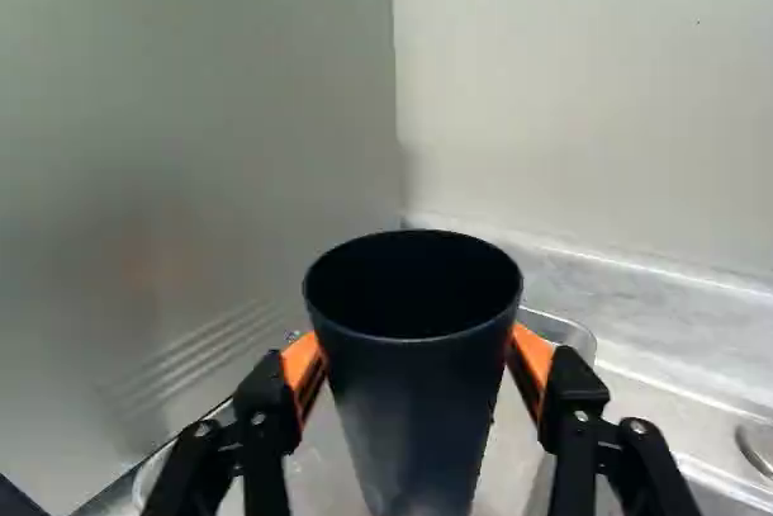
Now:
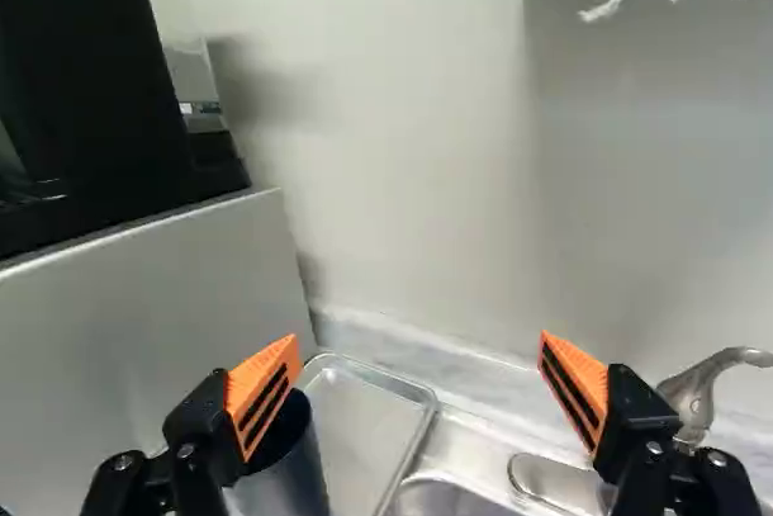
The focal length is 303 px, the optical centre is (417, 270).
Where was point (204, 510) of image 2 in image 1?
on the gripper
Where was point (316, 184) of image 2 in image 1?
[429, 18]
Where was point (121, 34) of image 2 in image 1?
out of view
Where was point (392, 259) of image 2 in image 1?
[533, 125]
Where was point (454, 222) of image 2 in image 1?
[668, 34]
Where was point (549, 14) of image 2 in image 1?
out of view
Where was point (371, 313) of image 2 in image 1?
[481, 222]
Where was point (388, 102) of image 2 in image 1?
out of view
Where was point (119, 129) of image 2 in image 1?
out of view
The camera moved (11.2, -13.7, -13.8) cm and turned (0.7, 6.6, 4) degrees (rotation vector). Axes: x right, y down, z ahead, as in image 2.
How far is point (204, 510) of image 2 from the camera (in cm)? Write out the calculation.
Match in image 1: it moves with the camera, so can't triangulate
Depth by eye ≈ 8.6 cm
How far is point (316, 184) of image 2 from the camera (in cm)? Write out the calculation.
Match in image 1: (429, 18)
Lens distortion: small
Without the rotation = (429, 18) rotated by (-0.7, -6.6, -4) degrees = (377, 24)
Shift in y = 24 − 184 = -160 px
Pixels from centre = 24 − 270 = -246 px
Depth = (focal length × move down − pixels from centre × move ahead) / shift = (303 × (-13.7) − (-246) × (-13.8)) / (-160) = (-4151.1 − 3394.8) / (-160) = -7545.9 / (-160) = 47.2 cm
